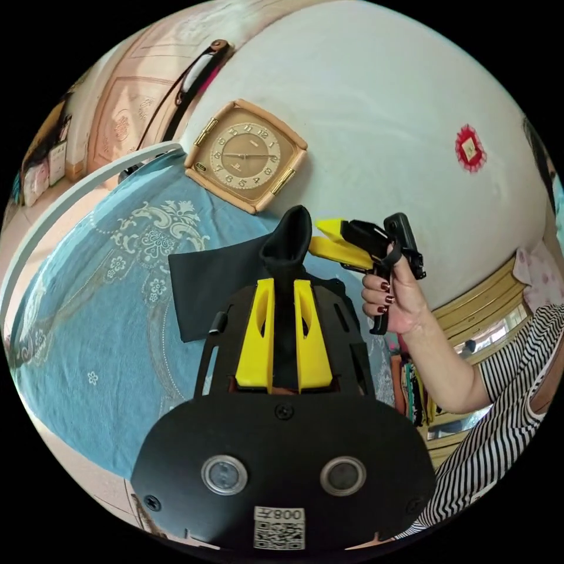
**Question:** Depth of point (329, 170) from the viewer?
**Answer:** About 23.4 inches from the camera.

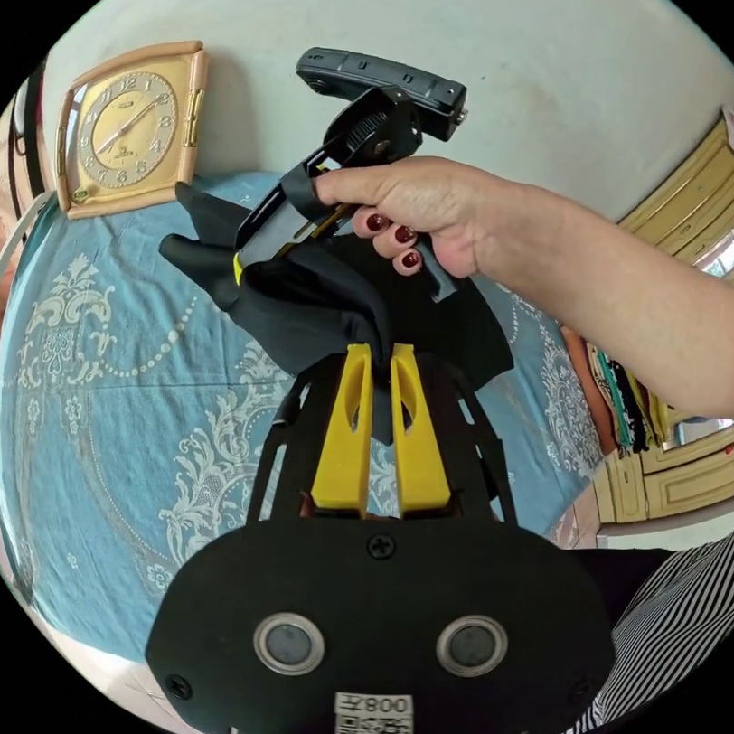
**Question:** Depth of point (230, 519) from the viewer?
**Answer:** About 10.6 inches from the camera.

